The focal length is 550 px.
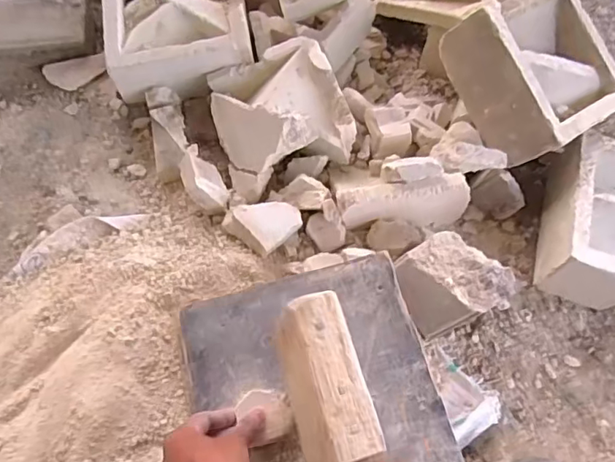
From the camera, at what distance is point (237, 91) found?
0.77 metres

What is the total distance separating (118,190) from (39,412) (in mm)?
306

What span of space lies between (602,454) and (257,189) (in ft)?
1.71

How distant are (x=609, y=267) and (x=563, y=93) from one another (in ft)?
0.77

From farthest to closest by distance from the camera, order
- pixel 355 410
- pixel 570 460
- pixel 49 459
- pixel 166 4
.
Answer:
pixel 166 4
pixel 570 460
pixel 49 459
pixel 355 410

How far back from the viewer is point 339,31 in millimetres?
809

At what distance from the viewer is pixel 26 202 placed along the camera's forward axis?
2.426ft

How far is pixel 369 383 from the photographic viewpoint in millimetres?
575

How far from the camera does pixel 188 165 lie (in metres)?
0.69

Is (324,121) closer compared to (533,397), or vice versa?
(533,397)

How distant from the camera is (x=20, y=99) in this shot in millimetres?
814

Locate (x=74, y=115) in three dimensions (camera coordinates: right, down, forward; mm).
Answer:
(-338, -167, 800)

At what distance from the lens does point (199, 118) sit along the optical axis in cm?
81.2

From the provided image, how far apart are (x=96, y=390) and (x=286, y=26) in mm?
563

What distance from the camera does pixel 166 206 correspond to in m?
0.73

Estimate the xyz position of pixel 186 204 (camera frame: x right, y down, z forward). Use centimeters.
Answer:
(-16.1, -3.5, 73.4)

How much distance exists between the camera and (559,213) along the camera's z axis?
72.3cm

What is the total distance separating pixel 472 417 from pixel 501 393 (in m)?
0.06

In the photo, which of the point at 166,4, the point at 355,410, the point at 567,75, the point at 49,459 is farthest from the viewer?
the point at 166,4

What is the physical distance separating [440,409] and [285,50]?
20.06 inches

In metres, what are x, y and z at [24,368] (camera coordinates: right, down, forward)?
(-0.295, 0.143, 0.575)

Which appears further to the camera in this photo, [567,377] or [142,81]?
[142,81]

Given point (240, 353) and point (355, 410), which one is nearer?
point (355, 410)
